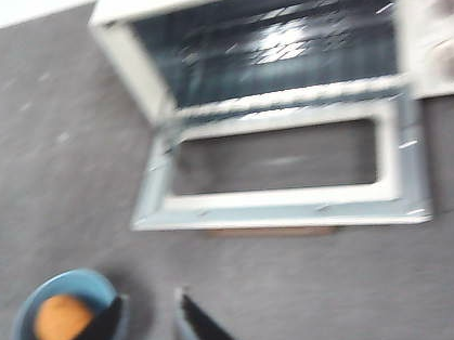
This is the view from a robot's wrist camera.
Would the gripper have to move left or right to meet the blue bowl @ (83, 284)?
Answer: Left
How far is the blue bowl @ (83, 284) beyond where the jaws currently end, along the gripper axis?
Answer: Approximately 347 mm
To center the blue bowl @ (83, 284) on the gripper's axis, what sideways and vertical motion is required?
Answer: Left 76 mm; down 189 mm
